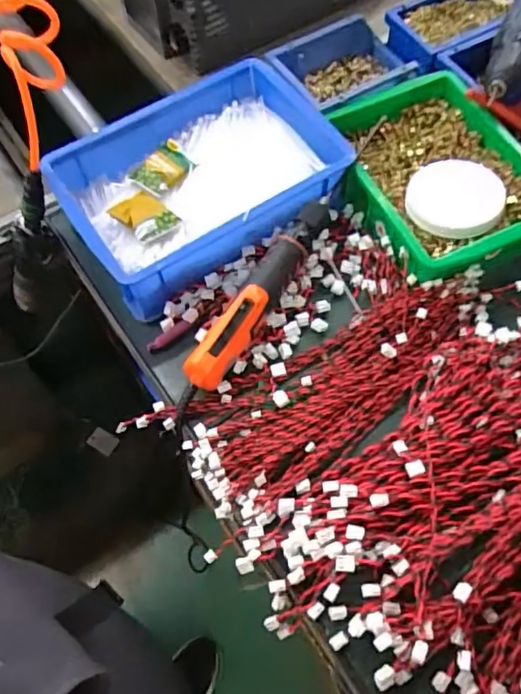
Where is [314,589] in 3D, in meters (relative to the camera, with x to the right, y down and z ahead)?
(0.047, 0.216, 0.467)

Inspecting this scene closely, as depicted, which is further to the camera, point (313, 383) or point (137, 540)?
point (137, 540)

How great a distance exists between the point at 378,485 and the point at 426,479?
4.3 centimetres

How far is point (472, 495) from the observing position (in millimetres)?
499

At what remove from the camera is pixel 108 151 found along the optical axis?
0.667 metres

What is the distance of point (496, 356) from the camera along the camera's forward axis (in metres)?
0.569

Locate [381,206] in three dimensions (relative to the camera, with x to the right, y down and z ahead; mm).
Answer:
(128, -144, 609)

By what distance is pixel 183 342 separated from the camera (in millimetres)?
607

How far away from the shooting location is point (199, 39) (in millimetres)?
814

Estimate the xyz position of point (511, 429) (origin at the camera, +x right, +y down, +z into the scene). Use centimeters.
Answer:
(24.1, 8.3, 53.0)

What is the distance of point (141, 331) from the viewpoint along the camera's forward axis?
24.04 inches

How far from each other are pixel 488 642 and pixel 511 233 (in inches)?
15.57

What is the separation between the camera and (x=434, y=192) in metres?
0.609

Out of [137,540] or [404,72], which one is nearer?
[404,72]

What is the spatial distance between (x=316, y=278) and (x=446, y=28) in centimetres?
42.1

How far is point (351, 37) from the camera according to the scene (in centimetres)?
76.3

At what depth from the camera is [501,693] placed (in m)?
0.424

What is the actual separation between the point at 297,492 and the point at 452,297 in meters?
0.269

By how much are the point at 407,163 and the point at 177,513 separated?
0.920 meters

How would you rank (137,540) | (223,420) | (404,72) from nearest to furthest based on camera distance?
1. (223,420)
2. (404,72)
3. (137,540)

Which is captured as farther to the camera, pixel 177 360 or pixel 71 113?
pixel 71 113

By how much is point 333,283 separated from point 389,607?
1.122 feet

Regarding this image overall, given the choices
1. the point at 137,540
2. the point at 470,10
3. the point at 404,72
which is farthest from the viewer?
the point at 137,540
